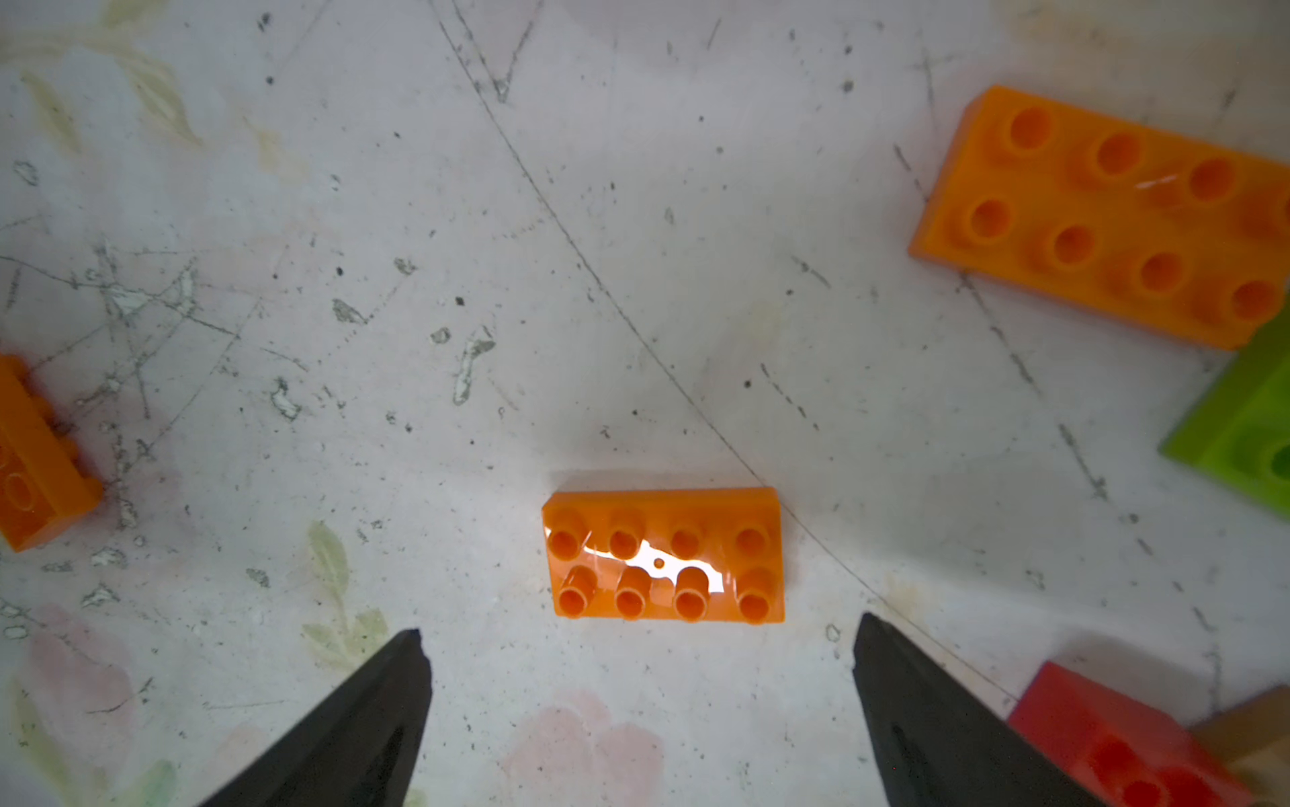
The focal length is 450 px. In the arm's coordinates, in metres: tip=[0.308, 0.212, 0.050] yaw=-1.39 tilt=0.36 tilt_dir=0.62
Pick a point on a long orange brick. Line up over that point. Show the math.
Long orange brick: pixel (664, 555)
Where the gripper would land: (657, 584)
Error right in the image ≈ 0.001 m
Error up in the image ≈ 0.008 m
Image right, in the arm's axes = (cos(yaw), sin(yaw)) = (cos(-1.39), sin(-1.39)) = (0.180, -0.984)
Image up, in the arm's axes = (-sin(yaw), cos(yaw)) = (0.984, 0.180)
Move = error right × image right + error up × image up = 0.001 × (0.180, -0.984) + 0.008 × (0.984, 0.180) = (0.008, 0.000) m
Target = tip + move = (0.308, 0.212) + (0.008, 0.000) = (0.316, 0.212) m
Length of the move = √(0.008² + 0.000²) = 0.008 m
Already lined up (within 0.02 m)? 0.008 < 0.02, so yes
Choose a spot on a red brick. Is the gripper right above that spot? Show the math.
Red brick: pixel (1108, 740)
Where the gripper would land: (657, 584)
Error right in the image ≈ 0.102 m
Error up in the image ≈ -0.021 m
Image right, in the arm's axes = (cos(yaw), sin(yaw)) = (cos(-1.39), sin(-1.39)) = (0.180, -0.984)
Image up, in the arm's axes = (-sin(yaw), cos(yaw)) = (0.984, 0.180)
Move = error right × image right + error up × image up = 0.102 × (0.180, -0.984) + (-0.021) × (0.984, 0.180) = (-0.002, -0.104) m
Target = tip + move = (0.308, 0.212) + (-0.002, -0.104) = (0.306, 0.108) m
Length of the move = √((-0.002)² + (-0.104)²) = 0.104 m
Lined up (within 0.02 m)? 0.104 ≥ 0.02, so no
